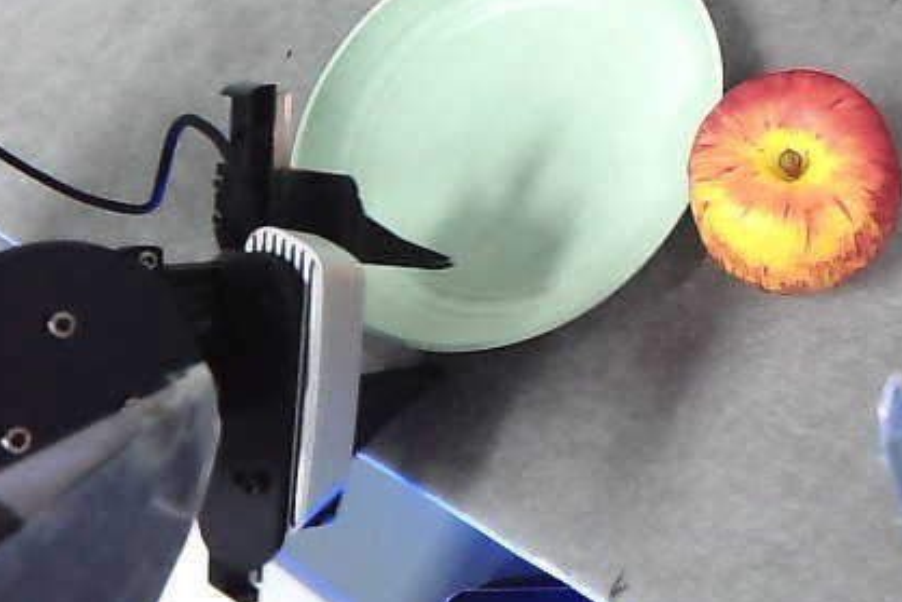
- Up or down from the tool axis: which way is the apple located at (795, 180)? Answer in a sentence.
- It's down.
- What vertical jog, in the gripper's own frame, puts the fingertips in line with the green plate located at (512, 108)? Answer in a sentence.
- It's 4.1cm down.
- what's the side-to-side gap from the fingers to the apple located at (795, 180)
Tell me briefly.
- About 7.4cm to the right.
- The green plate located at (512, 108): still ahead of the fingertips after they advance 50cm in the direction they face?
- No.
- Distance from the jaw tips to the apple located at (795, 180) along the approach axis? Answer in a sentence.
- It's 17.0cm.
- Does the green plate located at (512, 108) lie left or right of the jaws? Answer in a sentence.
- I'm going with left.
